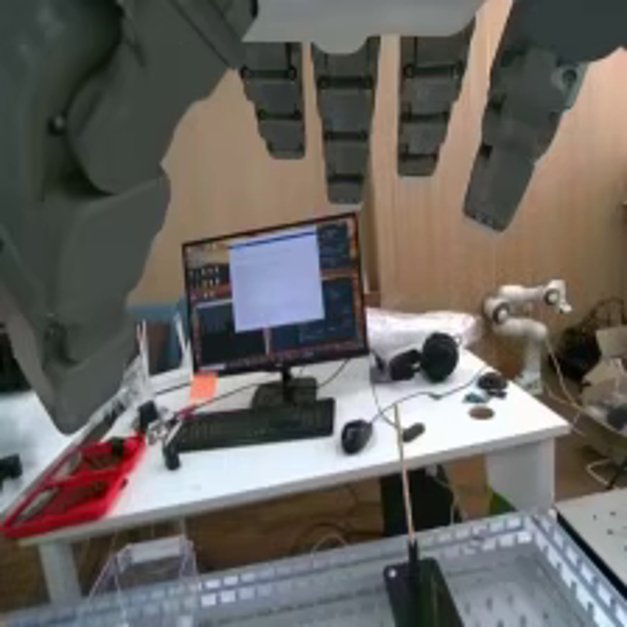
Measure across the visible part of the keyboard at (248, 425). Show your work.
Real size: about 43.9 cm
Endpoints: (173, 434), (332, 417)
Size in the image = sqrt((332 - 173)^2 + (434 - 417)^2) = 160 px
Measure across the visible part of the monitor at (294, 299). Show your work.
Real size: about 52.0 cm
Endpoints: (191, 310), (361, 293)
Size in the image = sqrt((361 - 191)^2 + (310 - 293)^2) = 171 px
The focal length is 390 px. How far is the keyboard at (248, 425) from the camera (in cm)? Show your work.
Depth = focal length * real size / size in the image = 390 * 43.9 / 160 = 107.0 cm
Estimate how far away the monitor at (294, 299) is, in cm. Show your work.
Depth = focal length * real size / size in the image = 390 * 52.0 / 171 = 118.6 cm
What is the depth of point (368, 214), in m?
2.82
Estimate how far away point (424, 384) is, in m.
1.13
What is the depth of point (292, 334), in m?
1.15
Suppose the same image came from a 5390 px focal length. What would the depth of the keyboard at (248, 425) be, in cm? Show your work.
Depth = focal length * real size / size in the image = 5390 * 43.9 / 160 = 1478.9 cm
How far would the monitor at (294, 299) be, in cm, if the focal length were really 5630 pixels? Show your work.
Depth = focal length * real size / size in the image = 5630 * 52.0 / 171 = 1712.0 cm
